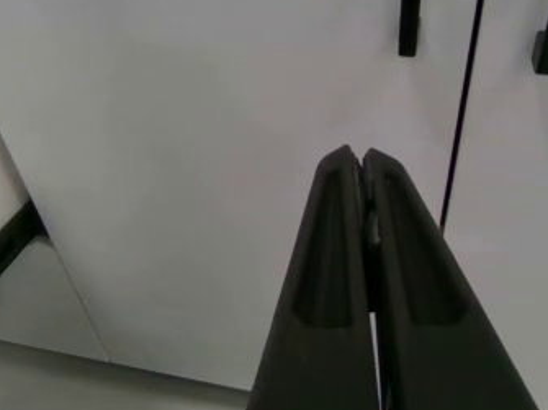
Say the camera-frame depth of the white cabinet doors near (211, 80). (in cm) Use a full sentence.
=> The distance from the camera to the white cabinet doors near (211, 80) is 37.1 cm.
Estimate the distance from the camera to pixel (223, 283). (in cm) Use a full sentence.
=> From the viewpoint of this photo, pixel (223, 283) is 54.0 cm away.
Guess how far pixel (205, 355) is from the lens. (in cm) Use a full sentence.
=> In this image, the depth of pixel (205, 355) is roughly 65.4 cm.
